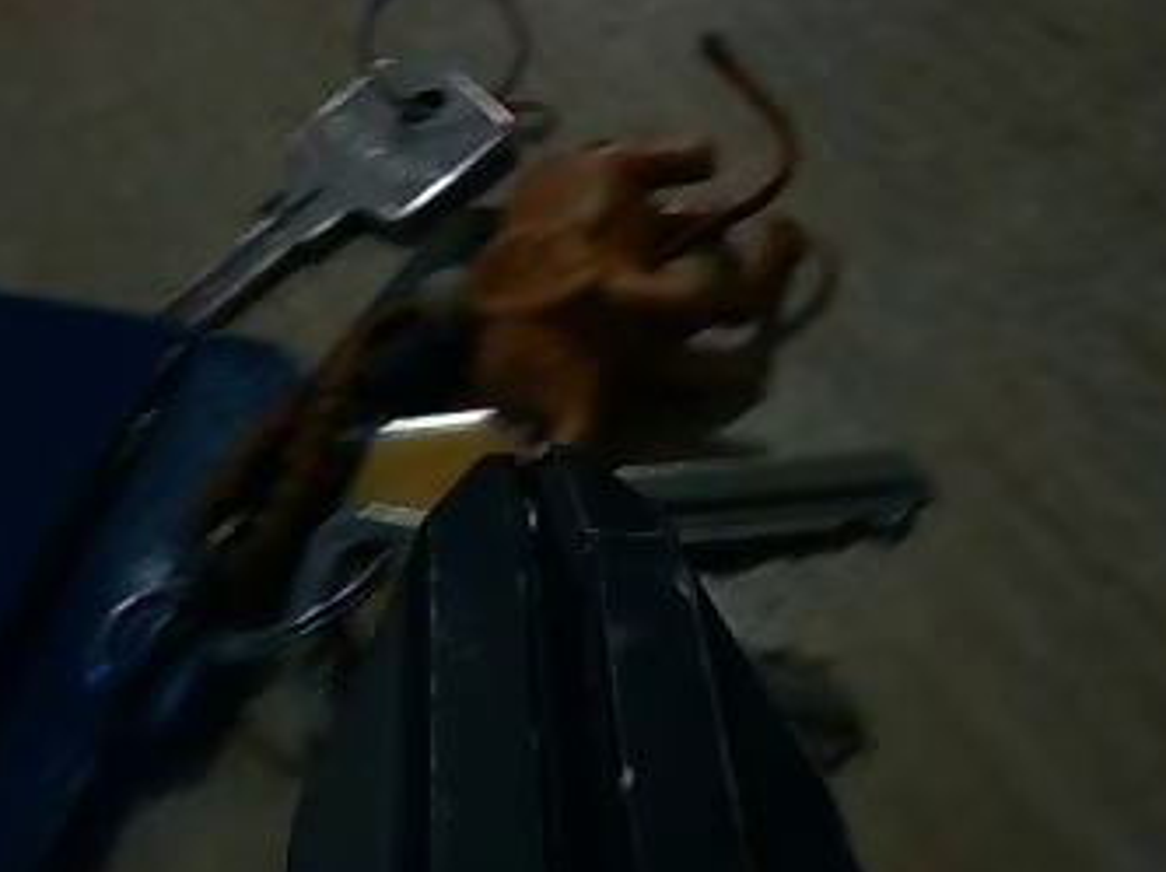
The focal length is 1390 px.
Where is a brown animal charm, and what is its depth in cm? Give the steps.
Pixel: (597, 278)
Edges: (564, 155), (734, 391)
Apparent span = sqrt((734 - 564)^2 + (391 - 155)^2) = 291 px
True span: about 2.8 cm
Depth = focal length * true span / apparent span = 1390 * 2.8 / 291 = 13.4 cm
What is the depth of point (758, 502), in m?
0.120
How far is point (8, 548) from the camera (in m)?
0.139
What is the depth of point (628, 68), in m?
0.162
